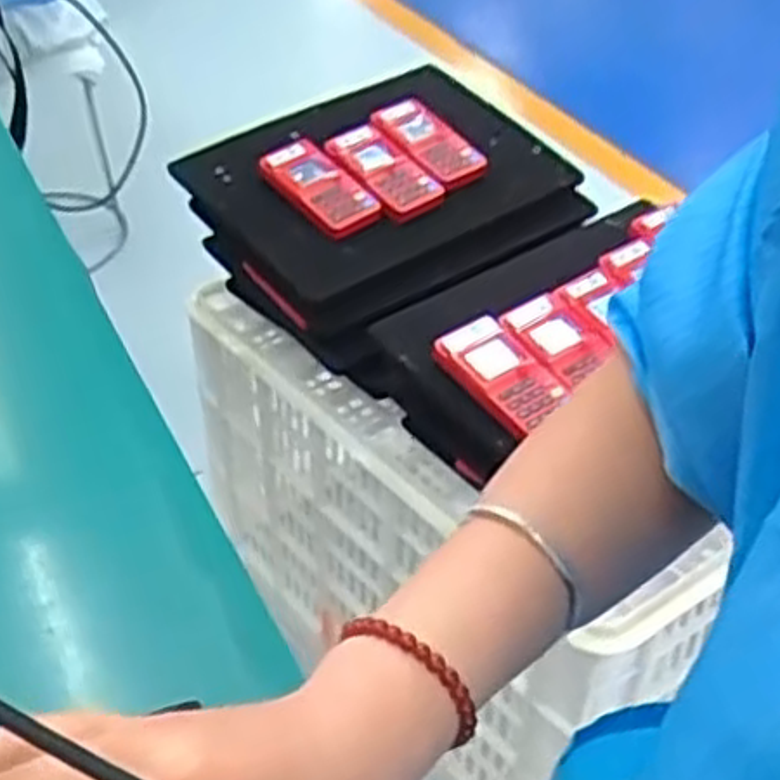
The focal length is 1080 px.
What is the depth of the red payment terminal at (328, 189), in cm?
103.5
